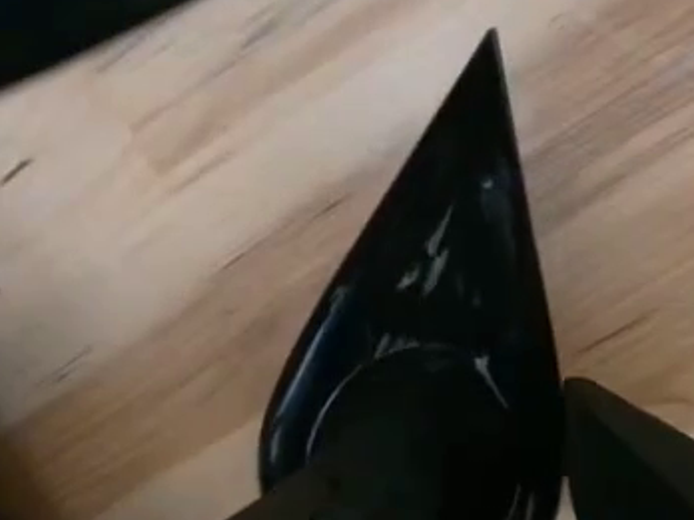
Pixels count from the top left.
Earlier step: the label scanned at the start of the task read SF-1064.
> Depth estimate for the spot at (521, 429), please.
I'd say 0.102 m.
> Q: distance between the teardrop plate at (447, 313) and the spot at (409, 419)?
0.021 m
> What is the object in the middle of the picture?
It is a shiny black item shaped like a teardrop, with a pointed tip.
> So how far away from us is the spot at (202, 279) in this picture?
Looks like 0.130 m.
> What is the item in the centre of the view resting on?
It is resting on a light wooden surface.
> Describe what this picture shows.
A glossy black teardrop-shaped item lies on a light wooden surface, with dark gripper-like parts at the bottom edge of the view.
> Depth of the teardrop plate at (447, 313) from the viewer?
Its depth is about 0.103 m.
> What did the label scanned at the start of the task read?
SF-1064
